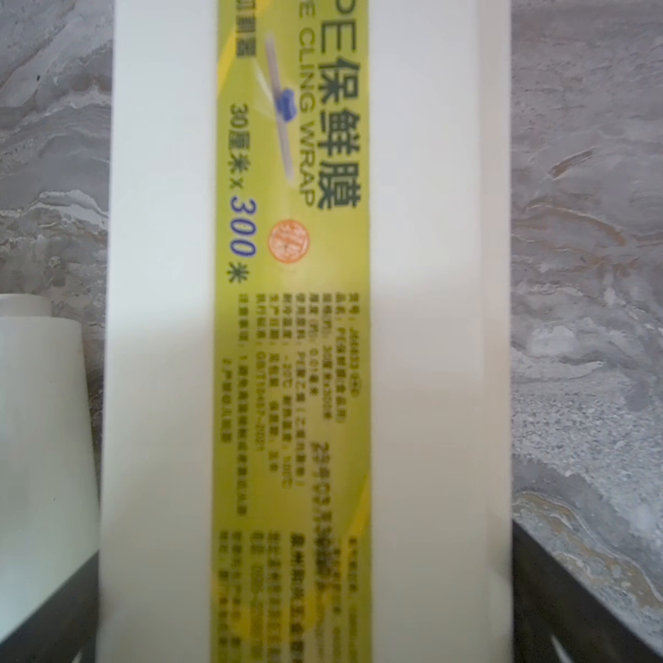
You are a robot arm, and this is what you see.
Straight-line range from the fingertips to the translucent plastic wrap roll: 7.3 inches.
